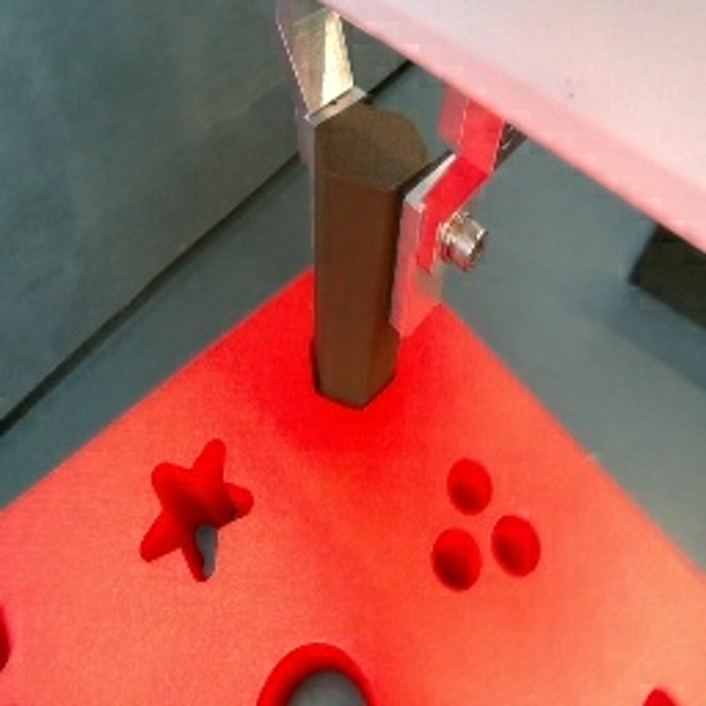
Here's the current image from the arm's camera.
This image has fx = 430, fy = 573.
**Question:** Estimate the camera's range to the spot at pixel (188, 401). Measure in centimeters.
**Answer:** 16.7

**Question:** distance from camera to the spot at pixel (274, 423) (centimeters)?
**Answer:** 16.3

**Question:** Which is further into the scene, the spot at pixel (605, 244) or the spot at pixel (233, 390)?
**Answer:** spot at pixel (605, 244)

